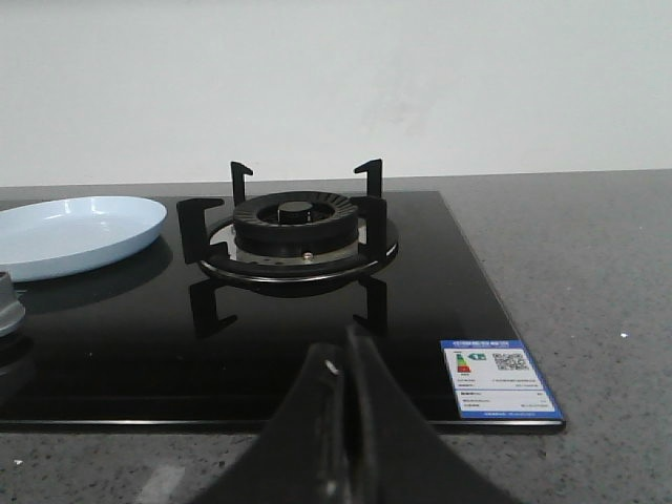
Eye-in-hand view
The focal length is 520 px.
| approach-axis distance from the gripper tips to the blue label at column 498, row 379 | 13 cm |
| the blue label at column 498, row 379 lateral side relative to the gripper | right |
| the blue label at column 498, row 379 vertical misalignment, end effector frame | down 9 cm |
